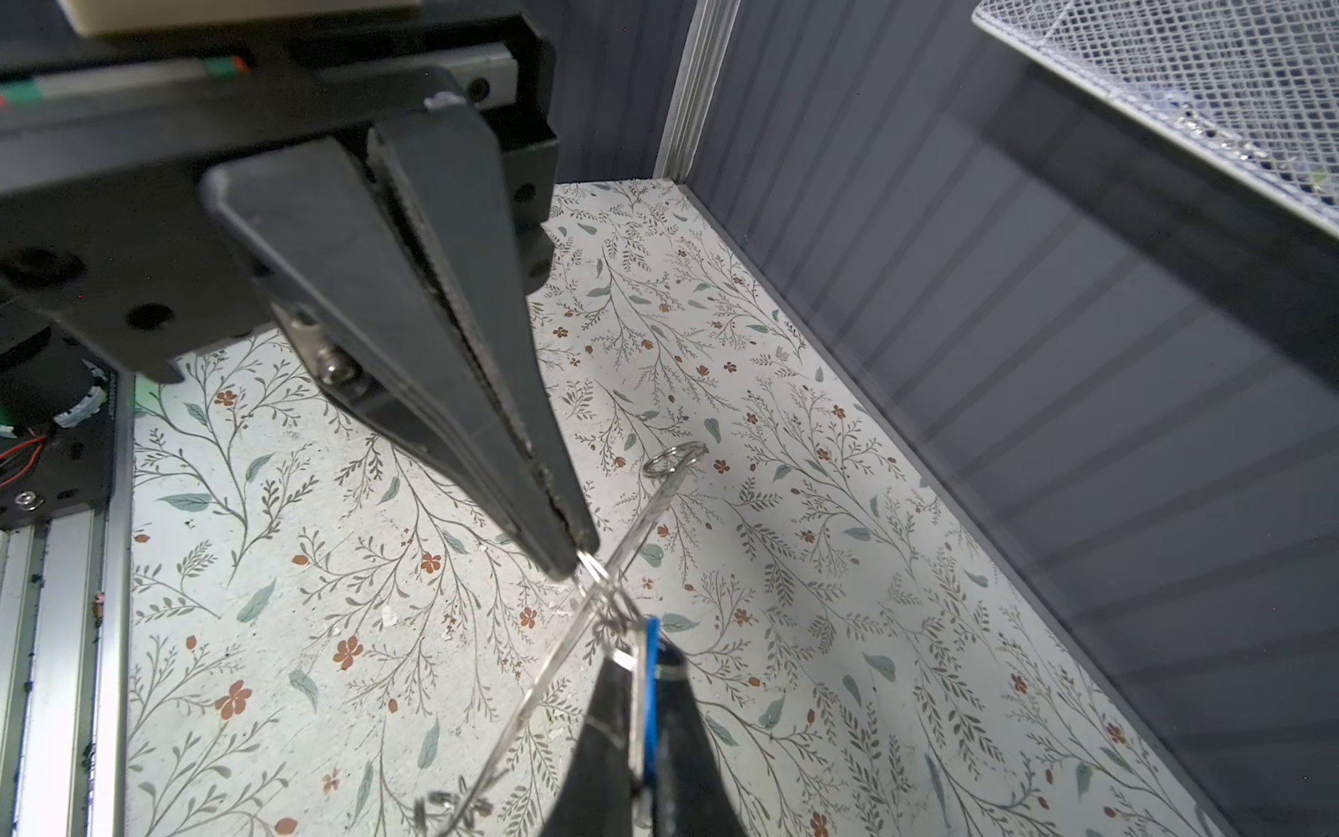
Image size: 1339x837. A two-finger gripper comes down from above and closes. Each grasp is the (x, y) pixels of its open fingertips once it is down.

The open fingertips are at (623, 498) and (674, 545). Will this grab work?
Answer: Yes

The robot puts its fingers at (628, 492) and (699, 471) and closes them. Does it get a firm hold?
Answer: No

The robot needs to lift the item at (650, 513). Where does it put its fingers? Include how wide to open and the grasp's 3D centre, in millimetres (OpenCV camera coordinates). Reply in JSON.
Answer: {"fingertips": [[629, 476], [679, 513]], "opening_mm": 58, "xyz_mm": [8, 79, 453]}

